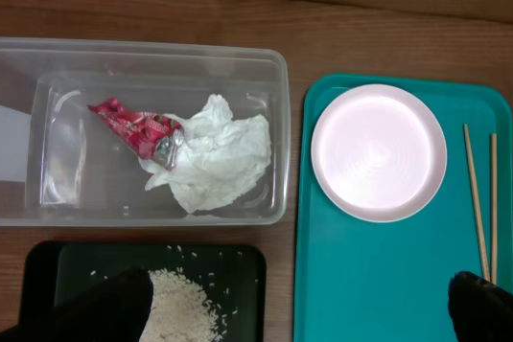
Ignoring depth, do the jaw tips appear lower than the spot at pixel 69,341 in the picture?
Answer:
No.
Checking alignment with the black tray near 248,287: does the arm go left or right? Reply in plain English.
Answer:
The black tray near 248,287 lies to the gripper's left.
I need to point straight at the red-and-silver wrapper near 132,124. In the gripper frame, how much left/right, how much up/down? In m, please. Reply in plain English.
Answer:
The alignment correction needed for the red-and-silver wrapper near 132,124 in the gripper frame is 0.201 m left and 0.037 m down.
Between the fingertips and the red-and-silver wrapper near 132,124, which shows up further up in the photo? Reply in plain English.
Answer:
In the photo, the red-and-silver wrapper near 132,124 appears further up.
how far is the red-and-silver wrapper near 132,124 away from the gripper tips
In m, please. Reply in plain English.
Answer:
Measured at the fingertips, my distance to the red-and-silver wrapper near 132,124 is 0.351 m.
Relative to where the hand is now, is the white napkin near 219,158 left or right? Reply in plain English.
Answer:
Compared with the jaws, the white napkin near 219,158 is off to the left.
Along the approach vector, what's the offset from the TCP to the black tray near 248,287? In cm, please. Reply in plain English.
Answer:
The fingertips would draw even with the black tray near 248,287 after a forward move of 22.5 cm.
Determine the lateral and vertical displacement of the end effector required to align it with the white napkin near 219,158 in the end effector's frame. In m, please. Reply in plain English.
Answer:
The in-plane displacement from the gripper axis to the white napkin near 219,158 amounts to 0.102 m left and 0.080 m down.
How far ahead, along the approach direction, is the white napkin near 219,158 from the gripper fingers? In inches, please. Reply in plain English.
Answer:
For the fingertips to be even with the white napkin near 219,158, the arm must advance 11.1 in.
